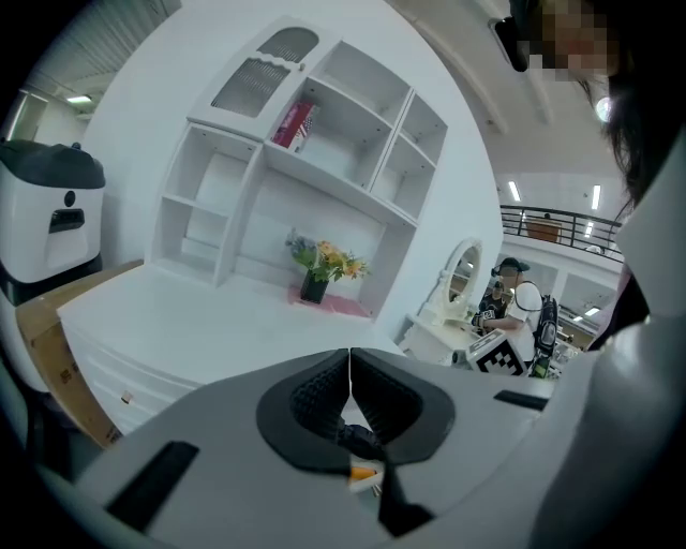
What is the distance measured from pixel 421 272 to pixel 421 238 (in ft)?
0.860

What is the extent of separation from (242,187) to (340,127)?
1.806ft

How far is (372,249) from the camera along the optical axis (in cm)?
92.0

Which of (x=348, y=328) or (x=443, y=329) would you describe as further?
(x=443, y=329)

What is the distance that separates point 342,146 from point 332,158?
0.086 meters

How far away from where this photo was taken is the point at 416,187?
749 millimetres

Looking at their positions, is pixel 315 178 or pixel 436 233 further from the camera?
pixel 436 233

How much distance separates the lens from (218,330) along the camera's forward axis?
0.317m

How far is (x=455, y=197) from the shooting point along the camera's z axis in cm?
107.9

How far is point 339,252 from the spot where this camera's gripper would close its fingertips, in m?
0.480

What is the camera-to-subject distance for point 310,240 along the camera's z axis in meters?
0.730

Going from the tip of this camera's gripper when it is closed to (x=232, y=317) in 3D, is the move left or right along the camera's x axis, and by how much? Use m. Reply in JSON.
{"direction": "left", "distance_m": 0.323}

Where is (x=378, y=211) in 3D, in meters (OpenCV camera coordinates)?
(0.155, -0.279, 0.720)

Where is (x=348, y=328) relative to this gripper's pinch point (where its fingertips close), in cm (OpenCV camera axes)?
(0.5, 17.8, 52.2)

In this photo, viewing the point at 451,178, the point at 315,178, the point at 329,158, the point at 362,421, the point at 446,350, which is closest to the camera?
the point at 362,421

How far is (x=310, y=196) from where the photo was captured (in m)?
0.715

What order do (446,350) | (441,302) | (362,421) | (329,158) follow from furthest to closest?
(441,302) > (446,350) > (329,158) > (362,421)

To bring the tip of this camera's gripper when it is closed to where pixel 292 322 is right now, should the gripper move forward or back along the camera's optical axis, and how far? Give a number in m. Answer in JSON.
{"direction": "forward", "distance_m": 0.399}

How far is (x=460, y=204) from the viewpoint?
112.4 centimetres

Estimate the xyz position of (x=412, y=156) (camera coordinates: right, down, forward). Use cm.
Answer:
(31.8, -55.5, 64.7)

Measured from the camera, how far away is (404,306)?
3.866ft

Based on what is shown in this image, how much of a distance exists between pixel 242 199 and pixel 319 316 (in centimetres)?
51.5

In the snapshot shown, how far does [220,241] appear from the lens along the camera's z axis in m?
0.618

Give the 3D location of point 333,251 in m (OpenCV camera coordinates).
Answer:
(-0.041, -0.070, 0.557)

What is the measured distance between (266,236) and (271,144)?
395 mm

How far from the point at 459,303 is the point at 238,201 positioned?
190.8 centimetres

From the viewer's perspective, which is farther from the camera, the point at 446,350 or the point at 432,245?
the point at 432,245
